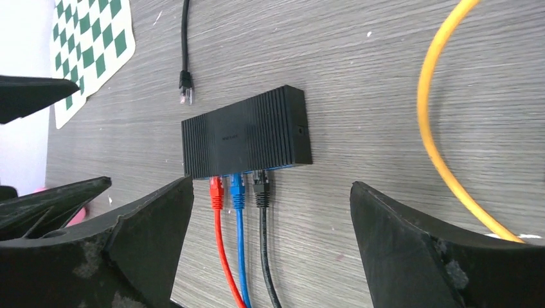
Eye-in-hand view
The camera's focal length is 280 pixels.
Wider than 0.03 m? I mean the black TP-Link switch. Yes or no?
yes

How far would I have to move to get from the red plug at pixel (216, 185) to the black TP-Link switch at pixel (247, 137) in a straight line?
Roughly 0.067 m in a straight line.

